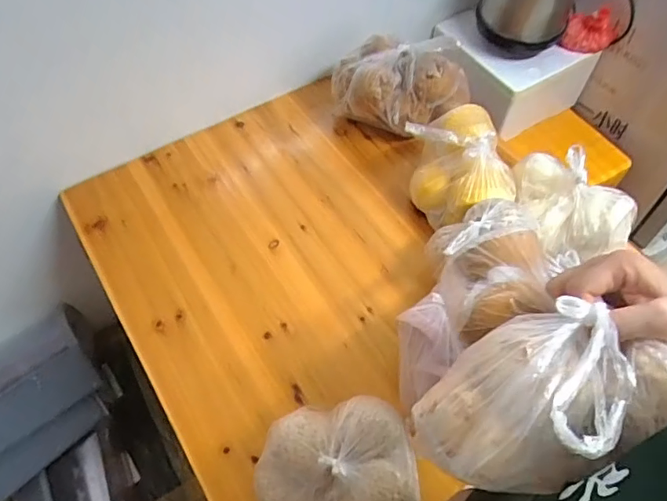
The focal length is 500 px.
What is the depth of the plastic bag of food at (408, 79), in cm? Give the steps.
Edges: (331, 86), (469, 87)
Physical span ≈ 24.8 cm
Span in the image = sqrt((469 - 331)^2 + (87 - 86)^2) = 138 px
Distance = focal length * physical span / span in the image = 500 * 24.8 / 138 = 89.9 cm
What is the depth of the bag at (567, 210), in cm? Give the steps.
Edges: (532, 153), (592, 257)
Physical span ≈ 18.1 cm
Span in the image = sqrt((592 - 532)^2 + (257 - 153)^2) = 120 px
Distance = focal length * physical span / span in the image = 500 * 18.1 / 120 = 75.4 cm
